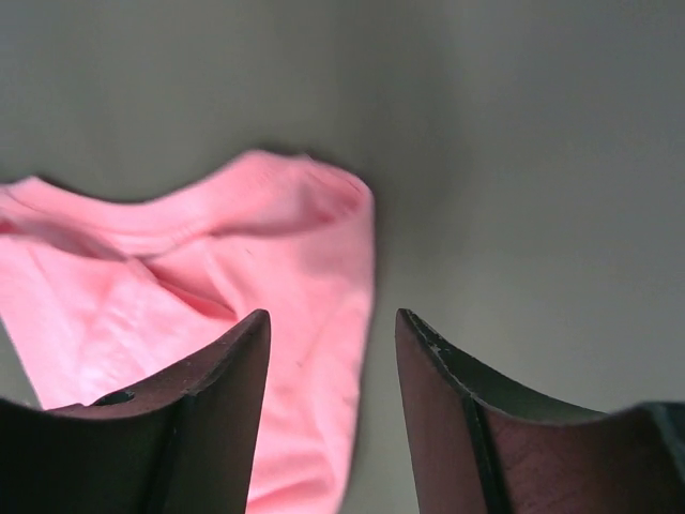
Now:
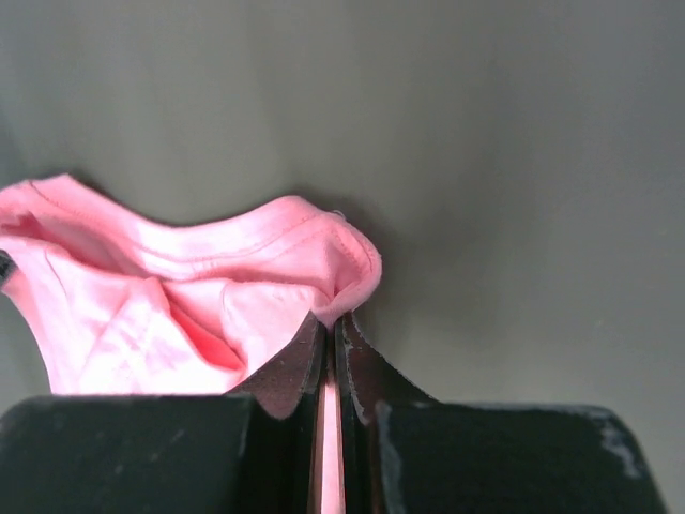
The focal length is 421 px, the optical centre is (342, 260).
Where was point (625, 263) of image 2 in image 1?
[592, 85]
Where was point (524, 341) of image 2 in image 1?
[507, 175]
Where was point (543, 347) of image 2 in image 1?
[523, 178]
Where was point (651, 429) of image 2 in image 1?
[614, 240]
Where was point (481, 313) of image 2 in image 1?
[467, 153]
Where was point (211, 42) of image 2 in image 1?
out of view
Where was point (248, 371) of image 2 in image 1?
[239, 246]
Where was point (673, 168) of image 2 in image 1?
out of view
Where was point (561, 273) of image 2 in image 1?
[538, 102]
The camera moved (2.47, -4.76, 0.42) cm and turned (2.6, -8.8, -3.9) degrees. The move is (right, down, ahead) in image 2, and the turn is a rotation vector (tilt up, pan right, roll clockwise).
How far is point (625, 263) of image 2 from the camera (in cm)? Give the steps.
Same point in image 1: (592, 85)
Lens distortion: small
Corrected for the turn = (592, 85) rotated by (-2.6, 8.8, 3.9) degrees = (696, 110)
Parallax in y = 110 − 263 = -153 px
Pixels from centre = 110 − 260 = -150 px
Depth = (focal length × move down − pixels from centre × move ahead) ÷ parallax = (421 × (-4.76) − (-150) × 0.42) ÷ (-153) = (-2003.96 − (-63)) ÷ (-153) = -1940.96 ÷ (-153) = 12.7 cm
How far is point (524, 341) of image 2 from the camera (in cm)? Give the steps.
Same point in image 1: (507, 175)
Lens distortion: small
Corrected for the turn = (507, 175) rotated by (-2.6, 8.8, 3.9) degrees = (591, 203)
Parallax in y = 203 − 341 = -138 px
Pixels from centre = 203 − 260 = -57 px
Depth = (focal length × move down − pixels from centre × move ahead) ÷ parallax = (421 × (-4.76) − (-57) × 0.42) ÷ (-138) = (-2003.96 − (-23.94)) ÷ (-138) = -1980.02 ÷ (-138) = 14.3 cm
